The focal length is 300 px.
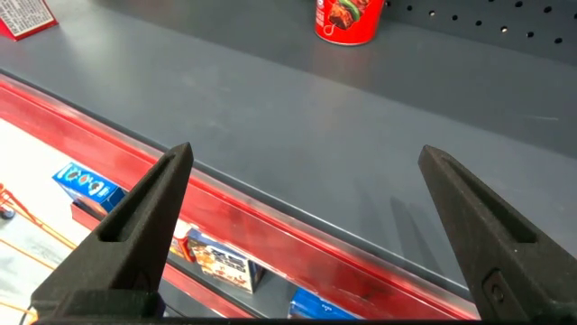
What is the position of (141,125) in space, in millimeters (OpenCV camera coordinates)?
(-116, -29, 234)

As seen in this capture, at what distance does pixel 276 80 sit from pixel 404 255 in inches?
6.98

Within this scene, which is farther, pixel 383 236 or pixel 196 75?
pixel 196 75

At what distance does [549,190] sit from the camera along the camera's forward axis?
19.7 cm

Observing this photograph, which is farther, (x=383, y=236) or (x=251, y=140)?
(x=251, y=140)

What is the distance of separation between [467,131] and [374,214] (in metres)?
0.113

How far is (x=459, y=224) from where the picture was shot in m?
0.096

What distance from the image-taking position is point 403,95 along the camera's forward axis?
25.7 centimetres

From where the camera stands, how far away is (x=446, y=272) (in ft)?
0.539

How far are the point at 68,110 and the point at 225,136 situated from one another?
14.1cm

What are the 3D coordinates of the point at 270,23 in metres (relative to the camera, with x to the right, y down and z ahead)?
(-0.018, -0.154, 0.327)

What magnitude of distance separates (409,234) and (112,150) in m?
0.226

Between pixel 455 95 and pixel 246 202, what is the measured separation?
20.3cm

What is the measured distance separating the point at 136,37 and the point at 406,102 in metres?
0.281

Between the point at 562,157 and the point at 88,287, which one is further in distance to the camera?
the point at 562,157

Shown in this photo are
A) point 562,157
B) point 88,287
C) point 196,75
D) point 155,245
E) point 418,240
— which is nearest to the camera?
point 88,287

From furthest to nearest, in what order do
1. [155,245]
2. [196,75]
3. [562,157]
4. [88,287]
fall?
[196,75] → [562,157] → [155,245] → [88,287]

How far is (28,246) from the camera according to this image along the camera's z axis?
1.112 metres

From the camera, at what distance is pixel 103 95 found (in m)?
0.255

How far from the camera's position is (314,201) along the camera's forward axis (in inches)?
7.51

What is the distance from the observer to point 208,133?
0.227 m

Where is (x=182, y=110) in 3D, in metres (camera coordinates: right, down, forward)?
(-0.087, -0.042, 0.243)

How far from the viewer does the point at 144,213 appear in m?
0.083
